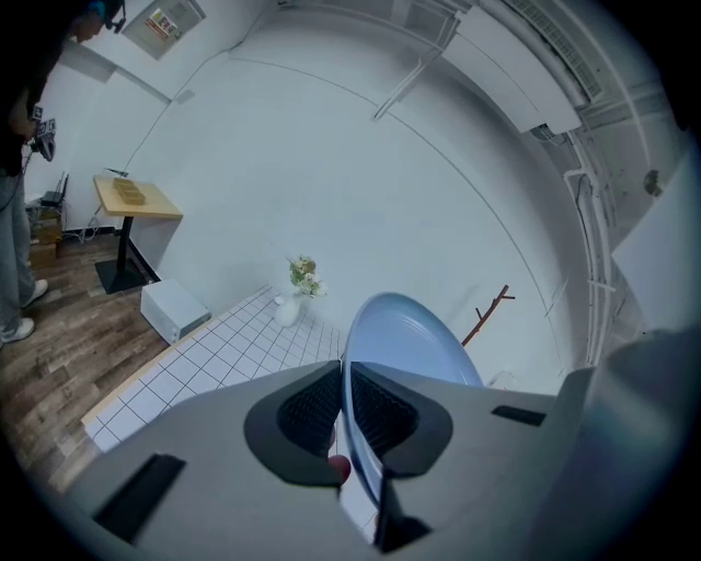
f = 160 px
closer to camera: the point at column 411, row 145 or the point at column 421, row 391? point at column 421, row 391
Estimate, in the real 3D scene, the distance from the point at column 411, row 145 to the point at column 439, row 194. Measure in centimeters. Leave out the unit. 36.9
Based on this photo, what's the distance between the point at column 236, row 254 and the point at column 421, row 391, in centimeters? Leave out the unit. 118.2
